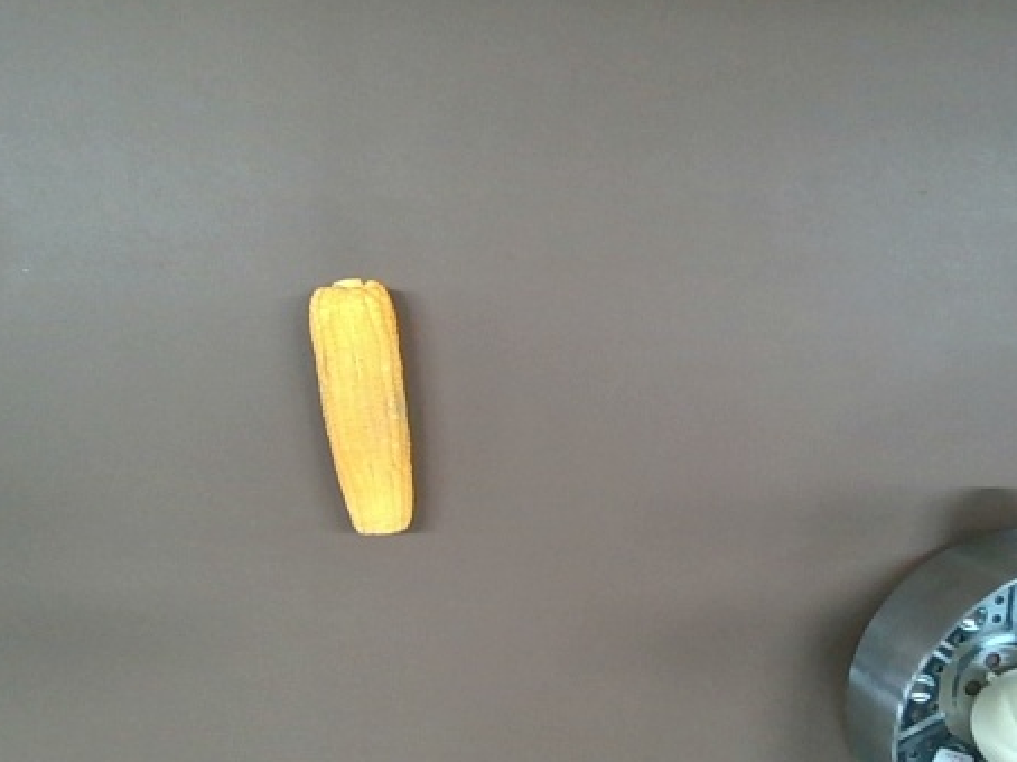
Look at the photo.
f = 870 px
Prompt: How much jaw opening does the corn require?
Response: 4.9 centimetres

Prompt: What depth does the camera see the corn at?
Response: 50.2 centimetres

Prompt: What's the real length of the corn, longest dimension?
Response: 15.4 centimetres

